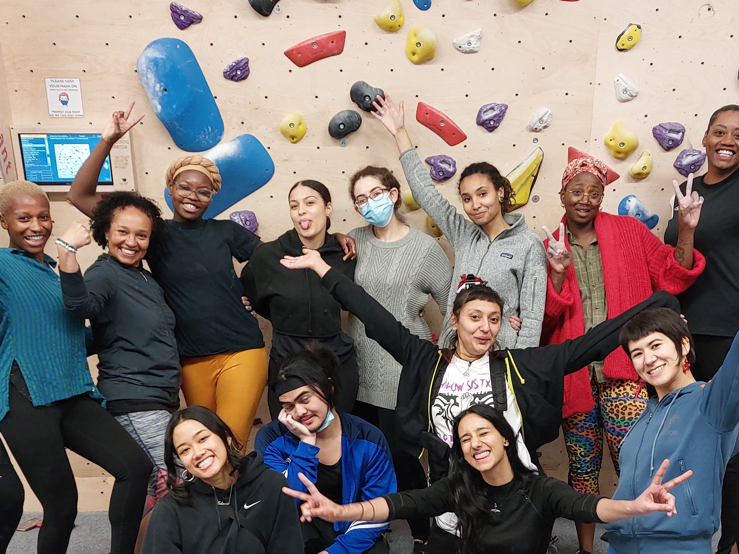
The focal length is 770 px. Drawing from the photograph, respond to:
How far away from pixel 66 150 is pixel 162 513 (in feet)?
5.81

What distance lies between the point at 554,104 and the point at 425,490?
181 centimetres

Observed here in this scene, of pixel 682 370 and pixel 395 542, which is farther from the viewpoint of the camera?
pixel 395 542

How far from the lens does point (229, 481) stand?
85.4 inches

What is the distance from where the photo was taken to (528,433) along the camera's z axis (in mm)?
2403

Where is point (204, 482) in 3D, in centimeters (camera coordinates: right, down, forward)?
(-47, 59, 218)

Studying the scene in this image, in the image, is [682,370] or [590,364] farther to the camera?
[590,364]

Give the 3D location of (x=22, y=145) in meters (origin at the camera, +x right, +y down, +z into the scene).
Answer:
(-1.43, -0.53, 3.25)

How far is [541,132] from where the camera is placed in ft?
10.9

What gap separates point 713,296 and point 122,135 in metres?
2.29

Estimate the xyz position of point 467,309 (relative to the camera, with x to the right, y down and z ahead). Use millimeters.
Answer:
(310, 106, 2427)

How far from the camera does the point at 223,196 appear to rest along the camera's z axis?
3.33 metres

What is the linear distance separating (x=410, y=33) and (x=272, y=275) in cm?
117

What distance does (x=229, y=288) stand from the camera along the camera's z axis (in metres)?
2.88

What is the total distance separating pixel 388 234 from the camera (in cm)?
297

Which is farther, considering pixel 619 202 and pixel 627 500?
pixel 619 202

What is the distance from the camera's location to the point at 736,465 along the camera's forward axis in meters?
2.82

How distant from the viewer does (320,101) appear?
10.8ft

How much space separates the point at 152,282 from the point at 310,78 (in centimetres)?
112

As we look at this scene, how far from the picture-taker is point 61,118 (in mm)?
3267

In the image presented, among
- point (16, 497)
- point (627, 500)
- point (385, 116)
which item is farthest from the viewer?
point (385, 116)

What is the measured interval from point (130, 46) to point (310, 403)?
1736 millimetres

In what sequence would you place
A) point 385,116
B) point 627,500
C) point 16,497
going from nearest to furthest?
1. point 627,500
2. point 16,497
3. point 385,116
